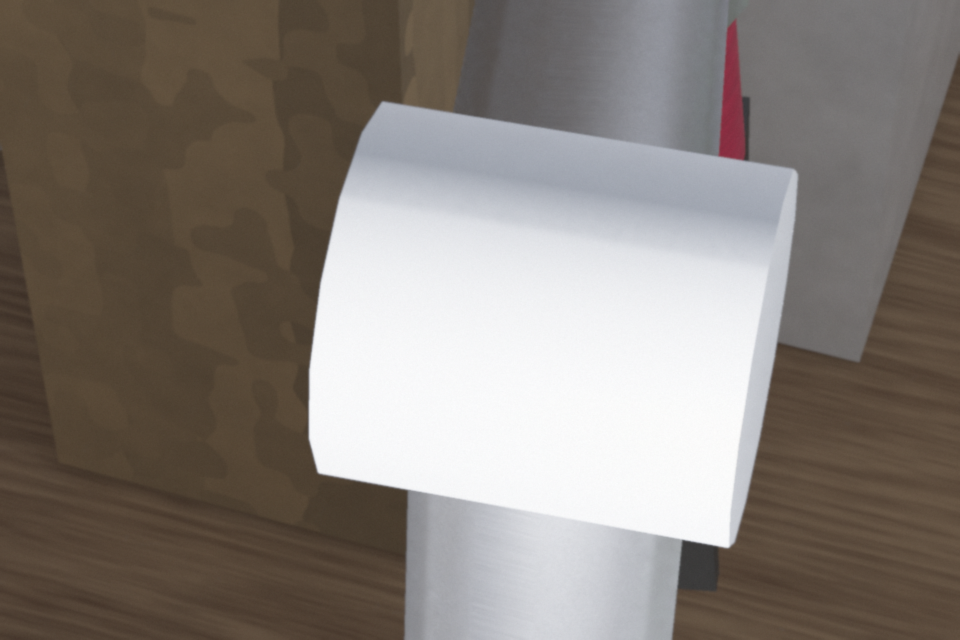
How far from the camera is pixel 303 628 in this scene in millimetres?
2088

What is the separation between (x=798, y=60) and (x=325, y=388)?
1.511m

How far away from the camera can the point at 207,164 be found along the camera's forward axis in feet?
6.140

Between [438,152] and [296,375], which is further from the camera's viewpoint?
[296,375]

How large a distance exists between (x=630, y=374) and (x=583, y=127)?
0.059 meters

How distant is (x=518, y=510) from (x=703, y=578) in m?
0.409

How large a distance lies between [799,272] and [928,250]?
16.2 centimetres

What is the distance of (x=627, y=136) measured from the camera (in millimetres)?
563

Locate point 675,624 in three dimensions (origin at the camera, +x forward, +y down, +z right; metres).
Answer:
(2.088, 0.201, 0.129)

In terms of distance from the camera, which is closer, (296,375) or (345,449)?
(345,449)

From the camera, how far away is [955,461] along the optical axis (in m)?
2.172

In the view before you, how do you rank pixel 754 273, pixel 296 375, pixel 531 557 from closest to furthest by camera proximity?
pixel 754 273 < pixel 531 557 < pixel 296 375

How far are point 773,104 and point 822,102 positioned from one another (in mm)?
34

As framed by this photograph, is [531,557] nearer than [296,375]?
Yes

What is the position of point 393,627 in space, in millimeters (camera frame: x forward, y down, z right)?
(2088, 203, -57)

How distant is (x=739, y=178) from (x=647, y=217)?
20 mm

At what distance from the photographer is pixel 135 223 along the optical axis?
6.357 ft

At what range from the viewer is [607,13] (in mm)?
596

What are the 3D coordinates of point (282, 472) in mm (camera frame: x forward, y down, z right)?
(2092, 101, -131)

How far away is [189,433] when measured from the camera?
82.38 inches

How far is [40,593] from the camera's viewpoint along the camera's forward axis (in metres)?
2.107

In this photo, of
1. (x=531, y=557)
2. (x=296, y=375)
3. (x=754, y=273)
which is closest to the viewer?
(x=754, y=273)

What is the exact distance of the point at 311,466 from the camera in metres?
2.076
